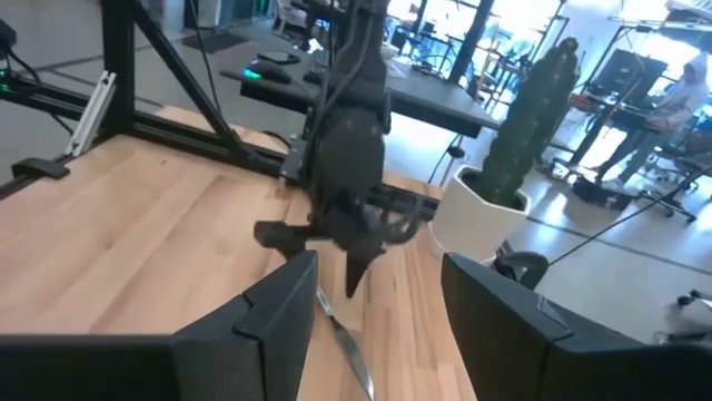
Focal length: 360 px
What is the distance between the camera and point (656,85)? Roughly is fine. 3.7 m.
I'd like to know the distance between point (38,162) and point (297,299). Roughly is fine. 0.6 m.
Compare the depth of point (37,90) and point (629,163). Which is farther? Point (629,163).
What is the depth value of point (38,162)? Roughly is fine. 0.5 m.
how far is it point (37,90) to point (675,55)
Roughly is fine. 5.1 m.
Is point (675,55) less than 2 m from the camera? No.
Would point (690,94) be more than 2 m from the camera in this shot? Yes.
